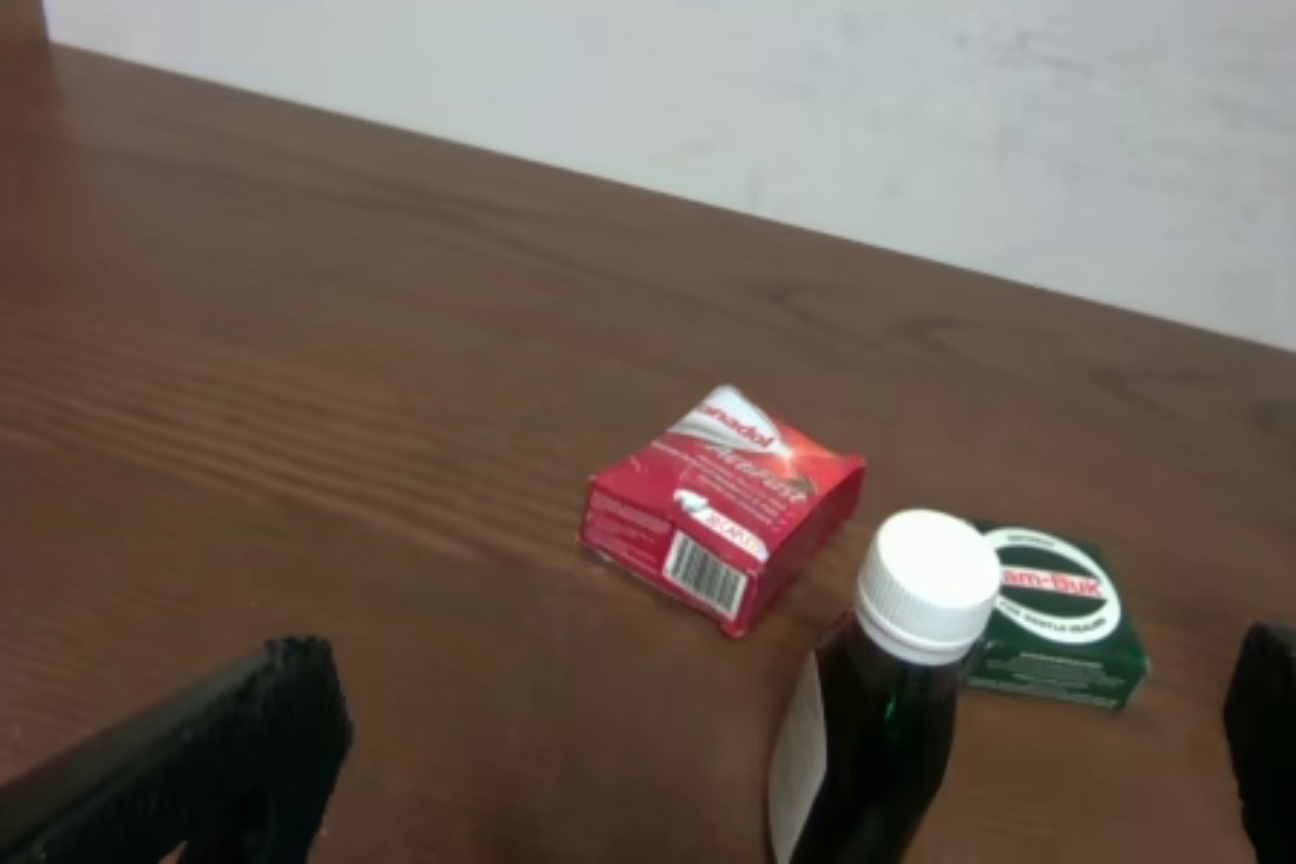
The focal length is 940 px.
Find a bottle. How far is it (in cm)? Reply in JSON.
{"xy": [868, 721], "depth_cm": 21.4}
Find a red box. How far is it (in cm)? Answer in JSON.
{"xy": [715, 508], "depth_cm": 31.8}
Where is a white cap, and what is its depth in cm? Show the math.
Location: (934, 565)
Endpoints: (904, 657), (952, 515)
Size in pixels = √((952 - 904)² + (657 - 515)²) = 150 px
True size ≈ 3.4 cm
Distance from the camera = focal length · true size / size in pixels = 940 · 3.4 / 150 = 21.3 cm
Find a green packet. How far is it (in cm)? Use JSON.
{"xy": [1061, 652], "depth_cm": 31.5}
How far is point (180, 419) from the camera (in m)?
0.354
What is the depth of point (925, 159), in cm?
58.8
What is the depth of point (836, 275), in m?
0.576
